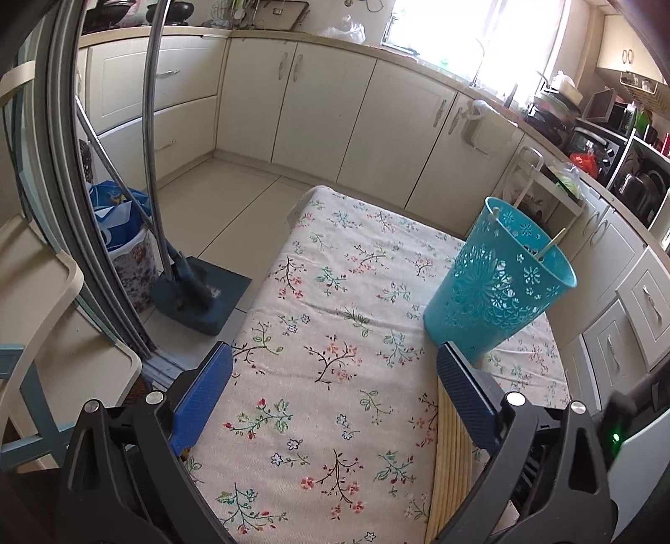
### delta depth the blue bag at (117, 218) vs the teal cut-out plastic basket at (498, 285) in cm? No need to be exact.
18 centimeters

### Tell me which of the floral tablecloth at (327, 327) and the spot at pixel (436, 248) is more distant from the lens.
the spot at pixel (436, 248)

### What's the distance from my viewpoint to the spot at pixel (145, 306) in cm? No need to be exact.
61 centimeters

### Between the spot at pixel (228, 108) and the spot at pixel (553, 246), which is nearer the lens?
the spot at pixel (553, 246)

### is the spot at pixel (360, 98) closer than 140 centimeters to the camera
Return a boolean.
true

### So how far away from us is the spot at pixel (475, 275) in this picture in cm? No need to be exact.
22 centimeters

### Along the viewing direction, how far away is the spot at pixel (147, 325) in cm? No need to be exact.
60 centimeters

